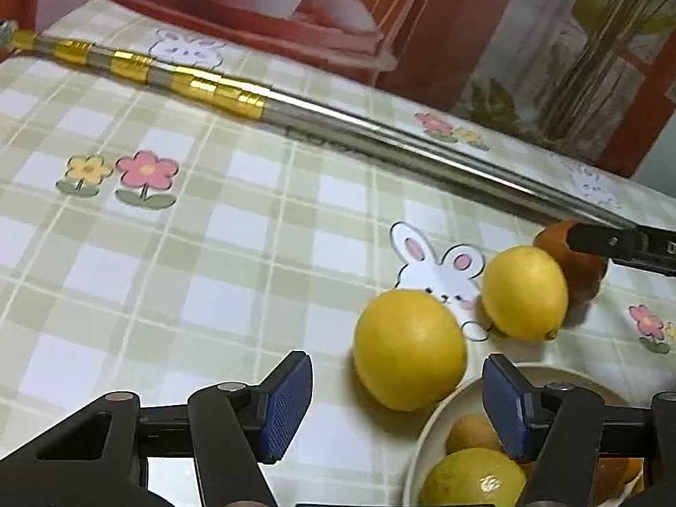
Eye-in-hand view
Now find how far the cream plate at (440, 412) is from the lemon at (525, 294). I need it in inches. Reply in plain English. Straight-line distance, the lemon to the cream plate: 4.0 inches.
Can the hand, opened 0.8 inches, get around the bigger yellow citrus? No
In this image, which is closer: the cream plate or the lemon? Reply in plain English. Between the lemon and the cream plate, the nearer to the camera turns out to be the cream plate.
